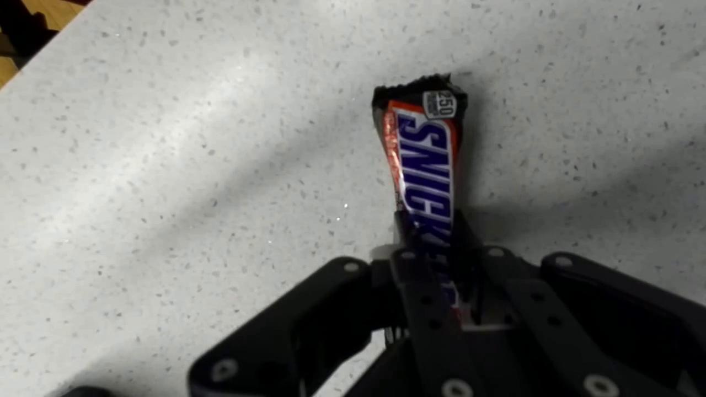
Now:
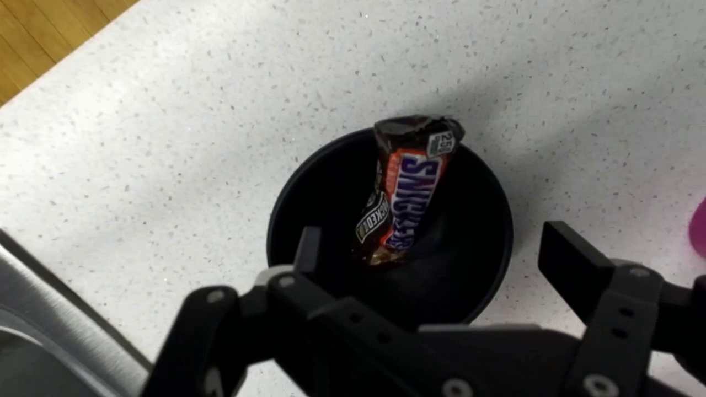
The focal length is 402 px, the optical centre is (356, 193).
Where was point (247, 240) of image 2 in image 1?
out of view
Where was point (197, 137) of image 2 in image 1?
out of view
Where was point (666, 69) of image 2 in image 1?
hidden
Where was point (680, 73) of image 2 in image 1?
hidden
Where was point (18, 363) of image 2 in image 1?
out of view
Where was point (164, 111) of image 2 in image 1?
out of view
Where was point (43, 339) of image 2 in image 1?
out of view
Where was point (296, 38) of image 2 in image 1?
out of view
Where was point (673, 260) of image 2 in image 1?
out of view
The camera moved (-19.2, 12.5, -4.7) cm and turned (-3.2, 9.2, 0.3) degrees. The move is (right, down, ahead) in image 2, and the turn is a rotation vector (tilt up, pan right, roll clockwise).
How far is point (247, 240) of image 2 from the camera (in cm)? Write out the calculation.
Same point in image 1: out of view, so can't triangulate
Depth by eye ≈ 25.7 cm
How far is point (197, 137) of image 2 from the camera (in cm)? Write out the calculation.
Same point in image 1: out of view, so can't triangulate
Depth by eye ≈ 23.6 cm
